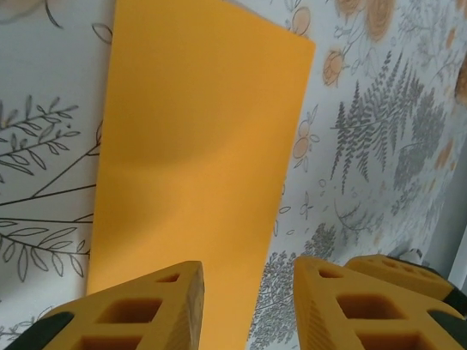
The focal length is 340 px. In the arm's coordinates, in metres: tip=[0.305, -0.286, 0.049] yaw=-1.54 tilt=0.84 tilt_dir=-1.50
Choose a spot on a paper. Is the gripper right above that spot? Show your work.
Paper: pixel (198, 141)
Where the gripper would land: (167, 221)
Gap right in the picture ≈ 0.016 m
Gap up in the picture ≈ 0.025 m
Picture right, in the arm's axes = (cos(yaw), sin(yaw)) = (cos(-1.54), sin(-1.54)) = (0.031, -1.000)
Picture up, in the arm's axes = (-sin(yaw), cos(yaw)) = (1.000, 0.031)
Move = gap right × picture right + gap up × picture up = 0.016 × (0.031, -1.000) + 0.025 × (1.000, 0.031) = (0.025, -0.015) m
New position = tip + move = (0.305, -0.286) + (0.025, -0.015) = (0.330, -0.301) m
Length of the move = √(0.025² + (-0.015)²) = 0.029 m
Lined up (within 0.02 m)? 0.029 ≥ 0.02, so no
